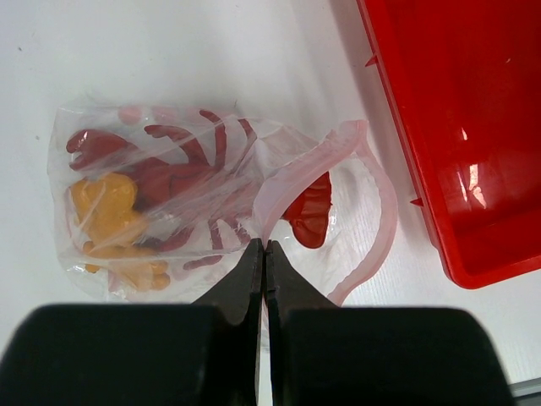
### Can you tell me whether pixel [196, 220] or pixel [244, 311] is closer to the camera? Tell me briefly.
For pixel [196, 220] versus pixel [244, 311], closer to the camera is pixel [244, 311].

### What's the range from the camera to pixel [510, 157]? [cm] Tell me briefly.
The depth of pixel [510, 157] is 33.3 centimeters.

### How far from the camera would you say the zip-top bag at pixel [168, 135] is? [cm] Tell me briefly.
The z-distance from the camera to the zip-top bag at pixel [168, 135] is 33.5 centimeters.

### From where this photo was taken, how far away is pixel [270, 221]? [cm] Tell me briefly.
Pixel [270, 221] sits 14.3 centimeters from the camera.

